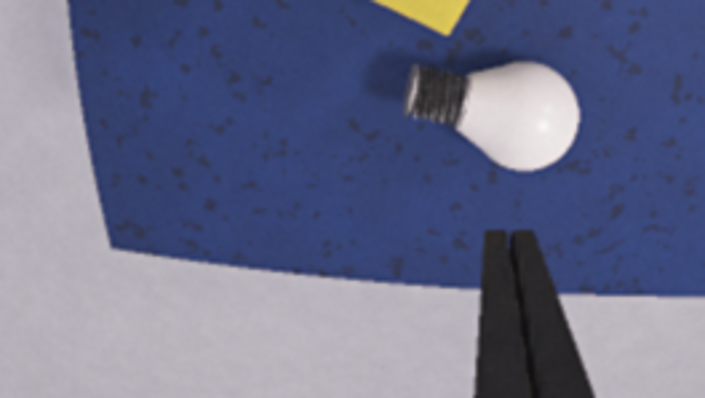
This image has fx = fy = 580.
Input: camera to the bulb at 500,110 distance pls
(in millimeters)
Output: about 247 millimeters
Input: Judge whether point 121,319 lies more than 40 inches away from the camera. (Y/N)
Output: Y
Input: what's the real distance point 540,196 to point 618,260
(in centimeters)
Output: about 8.2 centimeters
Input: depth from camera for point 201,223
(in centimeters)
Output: about 35.7 centimeters
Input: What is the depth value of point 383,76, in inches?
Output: about 11.3 inches
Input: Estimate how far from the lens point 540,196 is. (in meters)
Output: about 0.326 meters
